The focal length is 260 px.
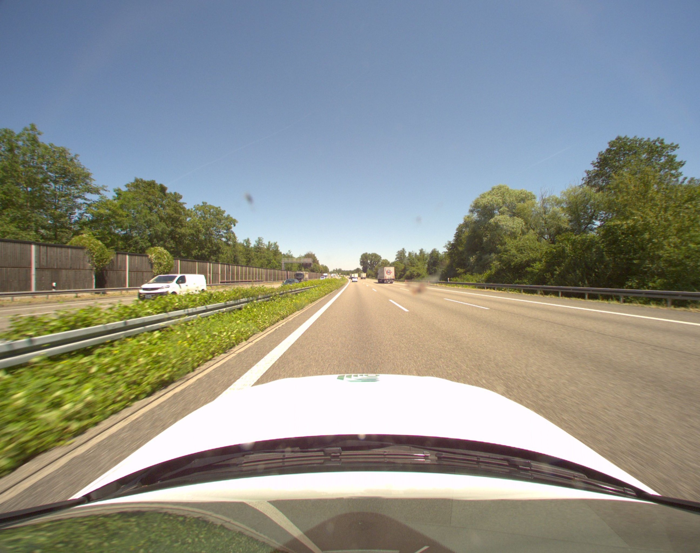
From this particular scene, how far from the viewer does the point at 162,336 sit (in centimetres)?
527

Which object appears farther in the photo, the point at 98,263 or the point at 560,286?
the point at 98,263

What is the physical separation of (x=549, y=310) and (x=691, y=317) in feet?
12.2

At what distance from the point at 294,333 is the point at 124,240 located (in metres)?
34.9

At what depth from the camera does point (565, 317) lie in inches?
358

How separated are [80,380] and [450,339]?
21.2 feet

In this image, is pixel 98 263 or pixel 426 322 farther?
pixel 98 263

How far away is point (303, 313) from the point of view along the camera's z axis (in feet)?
37.9

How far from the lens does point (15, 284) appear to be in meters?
18.6

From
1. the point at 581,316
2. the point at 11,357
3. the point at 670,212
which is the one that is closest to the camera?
the point at 11,357

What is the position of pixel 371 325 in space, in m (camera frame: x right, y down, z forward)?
(0.54, 1.58, 8.35)

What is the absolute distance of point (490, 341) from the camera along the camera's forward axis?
236 inches

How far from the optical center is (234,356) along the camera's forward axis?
5.35 metres

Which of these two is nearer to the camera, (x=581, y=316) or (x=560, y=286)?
(x=581, y=316)

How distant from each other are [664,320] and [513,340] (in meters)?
6.46

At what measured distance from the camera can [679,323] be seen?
24.7 feet

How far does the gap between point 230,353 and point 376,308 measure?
8037 millimetres

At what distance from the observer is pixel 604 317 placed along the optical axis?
8769 mm

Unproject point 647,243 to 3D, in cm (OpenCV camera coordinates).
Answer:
(1685, -178, 1507)

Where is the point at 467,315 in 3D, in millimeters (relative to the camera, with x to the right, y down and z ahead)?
(4284, 1517, 9957)

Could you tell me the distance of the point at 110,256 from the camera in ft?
86.3

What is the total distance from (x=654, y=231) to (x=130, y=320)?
23969mm

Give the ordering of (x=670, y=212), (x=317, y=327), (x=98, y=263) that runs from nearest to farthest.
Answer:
(x=317, y=327), (x=670, y=212), (x=98, y=263)
